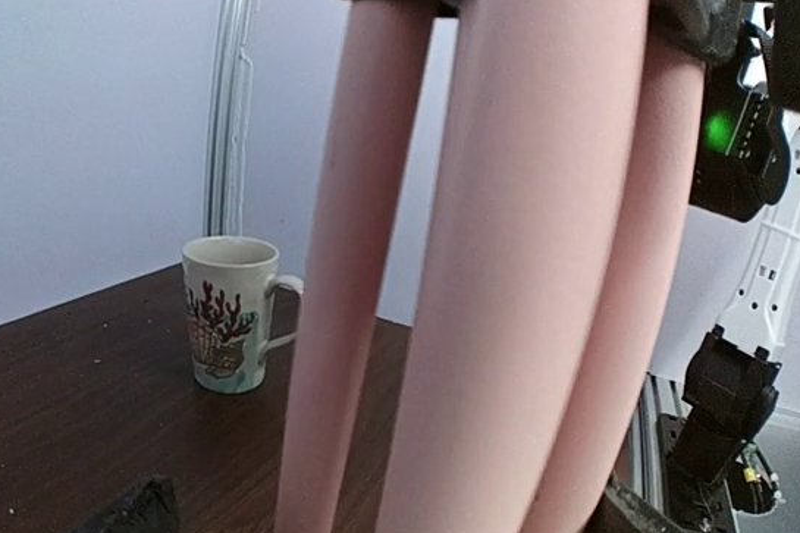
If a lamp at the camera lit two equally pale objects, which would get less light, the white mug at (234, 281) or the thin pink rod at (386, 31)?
The white mug
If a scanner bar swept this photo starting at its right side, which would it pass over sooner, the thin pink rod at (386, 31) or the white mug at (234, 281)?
The thin pink rod
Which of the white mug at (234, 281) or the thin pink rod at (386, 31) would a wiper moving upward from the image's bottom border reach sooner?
The white mug
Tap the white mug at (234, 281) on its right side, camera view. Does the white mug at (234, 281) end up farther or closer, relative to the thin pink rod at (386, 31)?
Farther
